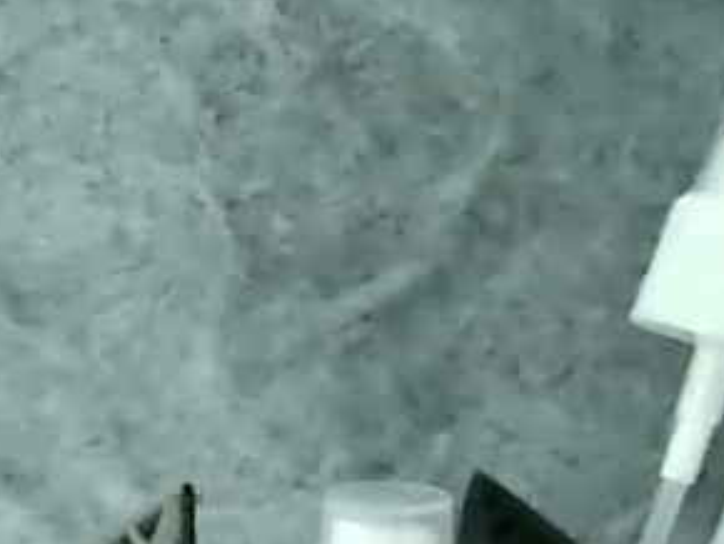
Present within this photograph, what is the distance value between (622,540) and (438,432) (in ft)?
0.094

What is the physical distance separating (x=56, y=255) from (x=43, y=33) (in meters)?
0.029

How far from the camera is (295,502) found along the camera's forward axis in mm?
151

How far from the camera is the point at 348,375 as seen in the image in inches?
5.94

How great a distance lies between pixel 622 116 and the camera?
15.0 centimetres

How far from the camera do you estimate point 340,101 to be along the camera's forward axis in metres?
0.151

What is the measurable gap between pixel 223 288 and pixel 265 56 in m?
0.031

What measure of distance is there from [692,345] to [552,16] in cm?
4.6

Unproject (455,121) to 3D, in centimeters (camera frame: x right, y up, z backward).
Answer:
(1.2, 1.9, -15.0)

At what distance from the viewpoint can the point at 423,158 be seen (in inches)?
5.93

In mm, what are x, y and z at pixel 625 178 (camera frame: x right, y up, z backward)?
(34, 12, -150)

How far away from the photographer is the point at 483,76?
0.493 ft

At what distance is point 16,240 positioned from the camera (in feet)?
0.501

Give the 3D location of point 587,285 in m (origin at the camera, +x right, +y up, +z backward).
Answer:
(0.030, -0.002, -0.150)

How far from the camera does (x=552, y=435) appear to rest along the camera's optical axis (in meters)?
0.150

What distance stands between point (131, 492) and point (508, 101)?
0.073 m

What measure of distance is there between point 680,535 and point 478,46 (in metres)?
0.070

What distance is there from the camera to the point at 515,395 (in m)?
0.150
